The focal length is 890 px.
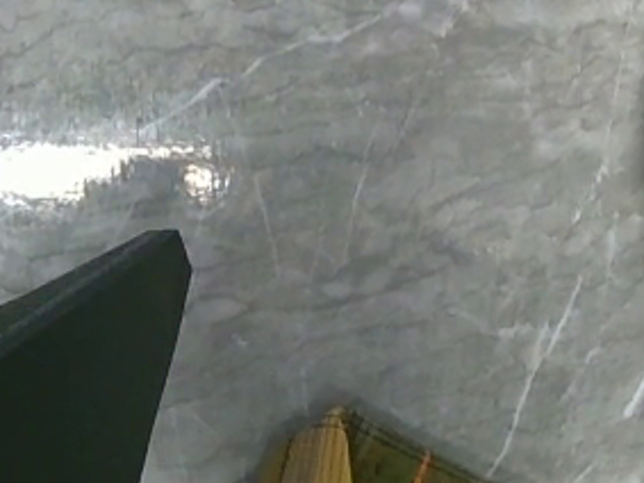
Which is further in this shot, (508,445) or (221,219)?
(508,445)

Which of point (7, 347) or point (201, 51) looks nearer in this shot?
point (7, 347)

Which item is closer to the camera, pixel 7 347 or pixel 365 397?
pixel 7 347

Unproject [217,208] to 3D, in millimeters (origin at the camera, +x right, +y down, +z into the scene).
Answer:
(-34, -11, 305)

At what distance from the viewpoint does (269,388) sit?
12.25 inches

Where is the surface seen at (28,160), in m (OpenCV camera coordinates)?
(-0.091, -0.026, 0.293)

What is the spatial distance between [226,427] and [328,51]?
13.1cm

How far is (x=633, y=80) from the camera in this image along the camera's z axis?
0.332 metres

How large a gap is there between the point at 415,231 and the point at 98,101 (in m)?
0.114

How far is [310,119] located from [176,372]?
0.094m

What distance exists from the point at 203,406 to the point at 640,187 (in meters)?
0.180

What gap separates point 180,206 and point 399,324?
0.086 metres

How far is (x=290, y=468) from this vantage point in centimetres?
29.5

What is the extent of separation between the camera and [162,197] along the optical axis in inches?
11.86

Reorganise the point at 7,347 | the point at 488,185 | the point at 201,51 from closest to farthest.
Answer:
1. the point at 7,347
2. the point at 201,51
3. the point at 488,185

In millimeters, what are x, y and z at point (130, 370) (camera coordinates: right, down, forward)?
(-27, 18, 134)

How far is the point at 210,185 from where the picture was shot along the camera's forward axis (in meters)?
0.304

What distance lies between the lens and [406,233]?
12.50 inches

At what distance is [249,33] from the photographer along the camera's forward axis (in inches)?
11.94

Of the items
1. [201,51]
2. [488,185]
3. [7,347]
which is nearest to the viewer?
[7,347]

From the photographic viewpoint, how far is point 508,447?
32.9 cm

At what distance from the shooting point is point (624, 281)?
0.335 m

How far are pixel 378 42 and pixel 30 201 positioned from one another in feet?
0.411
